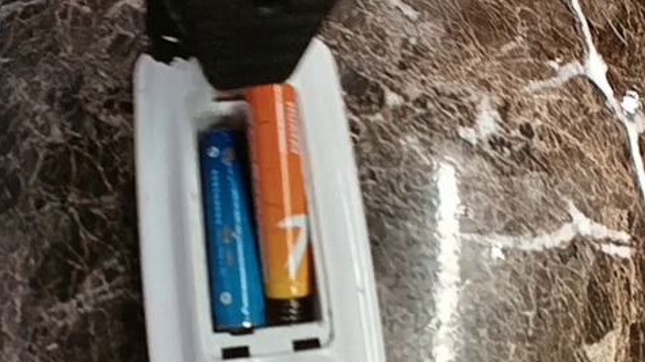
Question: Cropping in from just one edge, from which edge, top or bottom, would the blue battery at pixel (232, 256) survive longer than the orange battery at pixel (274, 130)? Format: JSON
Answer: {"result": "top"}

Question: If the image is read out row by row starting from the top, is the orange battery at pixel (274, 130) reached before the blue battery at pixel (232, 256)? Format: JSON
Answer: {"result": "yes"}

